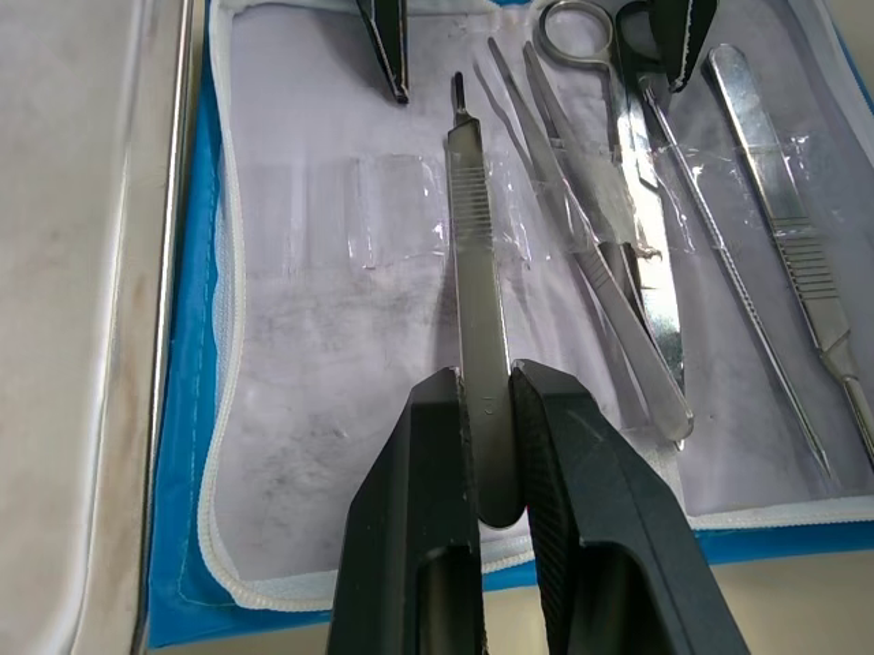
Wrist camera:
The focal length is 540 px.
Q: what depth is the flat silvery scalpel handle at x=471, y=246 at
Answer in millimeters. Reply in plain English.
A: Along the camera's viewing axis, the flat silvery scalpel handle at x=471, y=246 is 133 millimeters out.
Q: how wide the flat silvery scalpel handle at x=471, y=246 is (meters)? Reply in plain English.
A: Edge to edge, the flat silvery scalpel handle at x=471, y=246 spans 0.010 meters.
